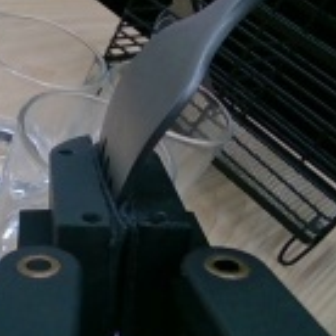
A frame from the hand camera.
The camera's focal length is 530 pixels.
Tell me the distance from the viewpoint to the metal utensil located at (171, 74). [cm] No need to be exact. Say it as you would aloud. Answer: Nine centimetres.
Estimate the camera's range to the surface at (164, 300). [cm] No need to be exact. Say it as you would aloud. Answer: Eight centimetres.
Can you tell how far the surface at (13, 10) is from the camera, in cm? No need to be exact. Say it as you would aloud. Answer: Forty-eight centimetres.
